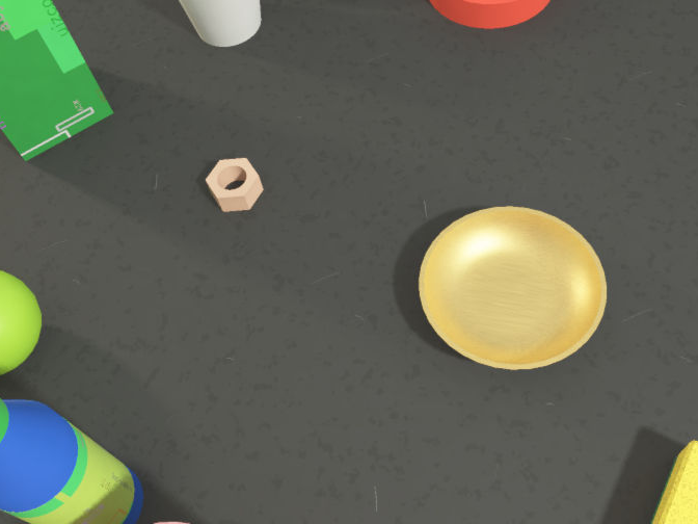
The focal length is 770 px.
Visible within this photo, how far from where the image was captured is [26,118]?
0.552m

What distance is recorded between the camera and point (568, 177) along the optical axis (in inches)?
20.55

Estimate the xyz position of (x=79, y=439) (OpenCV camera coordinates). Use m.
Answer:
(-0.129, 0.085, 0.371)

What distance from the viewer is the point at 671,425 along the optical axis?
0.432 meters

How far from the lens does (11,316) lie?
1.498 ft

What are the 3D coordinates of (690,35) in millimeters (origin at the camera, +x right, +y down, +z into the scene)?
(254, -168, 573)

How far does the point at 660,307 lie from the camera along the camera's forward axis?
468mm

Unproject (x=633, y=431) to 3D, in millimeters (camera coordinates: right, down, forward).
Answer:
(159, 95, 432)

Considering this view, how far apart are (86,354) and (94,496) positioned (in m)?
0.130

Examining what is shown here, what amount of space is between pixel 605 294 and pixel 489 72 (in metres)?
0.209

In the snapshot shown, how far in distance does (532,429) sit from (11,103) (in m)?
0.407

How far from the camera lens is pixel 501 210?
0.485m

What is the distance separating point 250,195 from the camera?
0.530 metres

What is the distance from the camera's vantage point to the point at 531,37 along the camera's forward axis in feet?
1.931

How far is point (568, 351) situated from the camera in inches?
17.09

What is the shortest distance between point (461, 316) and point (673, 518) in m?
0.160
